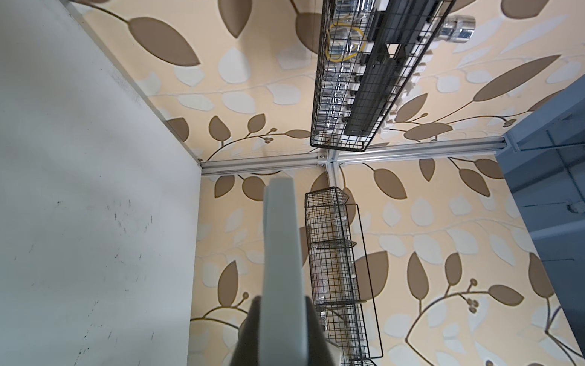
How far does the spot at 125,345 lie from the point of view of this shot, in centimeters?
39 cm
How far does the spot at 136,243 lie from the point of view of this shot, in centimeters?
42 cm
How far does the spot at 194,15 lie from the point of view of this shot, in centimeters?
36 cm
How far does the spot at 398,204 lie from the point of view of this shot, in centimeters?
78 cm
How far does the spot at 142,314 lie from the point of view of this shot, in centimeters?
43 cm
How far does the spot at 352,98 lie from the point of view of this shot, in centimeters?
31 cm
